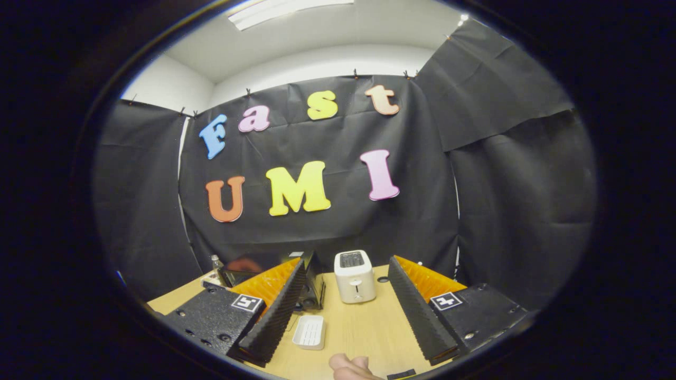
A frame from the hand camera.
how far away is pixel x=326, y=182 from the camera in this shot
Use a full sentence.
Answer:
The camera sees pixel x=326, y=182 at a depth of 93.5 cm.
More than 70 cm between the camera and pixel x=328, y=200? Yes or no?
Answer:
Yes
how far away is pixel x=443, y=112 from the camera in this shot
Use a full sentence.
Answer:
The range from the camera to pixel x=443, y=112 is 74.3 cm.
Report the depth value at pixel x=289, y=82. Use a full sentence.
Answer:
The distance between the camera and pixel x=289, y=82 comes out to 99.2 cm.
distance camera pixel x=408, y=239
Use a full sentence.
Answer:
Measured from the camera, pixel x=408, y=239 is 87.7 cm away.
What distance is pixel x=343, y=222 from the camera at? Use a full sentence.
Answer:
The distance from the camera to pixel x=343, y=222 is 90.7 cm.
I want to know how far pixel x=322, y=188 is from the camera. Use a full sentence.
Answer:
The distance from the camera to pixel x=322, y=188 is 93.2 cm.
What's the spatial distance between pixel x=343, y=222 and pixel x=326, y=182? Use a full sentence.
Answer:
Measured in 3D, the distance from pixel x=343, y=222 to pixel x=326, y=182 is 26.2 cm.
